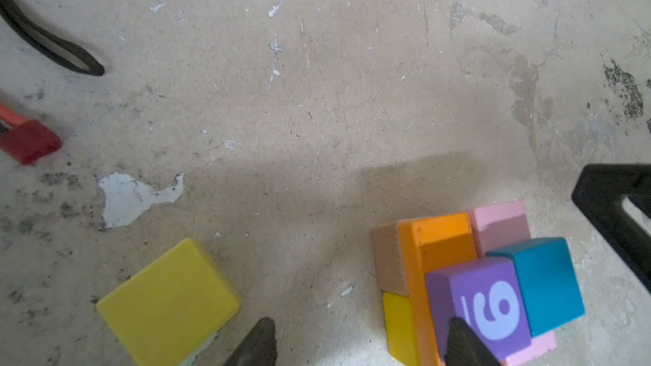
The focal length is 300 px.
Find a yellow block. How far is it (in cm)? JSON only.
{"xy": [177, 300], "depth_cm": 9.7}
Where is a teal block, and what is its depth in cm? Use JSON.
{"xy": [541, 256], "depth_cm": 11.3}
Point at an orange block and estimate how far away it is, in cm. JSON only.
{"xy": [438, 243], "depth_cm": 11.7}
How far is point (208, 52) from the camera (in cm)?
15.0
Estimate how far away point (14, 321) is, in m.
0.10
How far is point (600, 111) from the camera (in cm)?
25.6
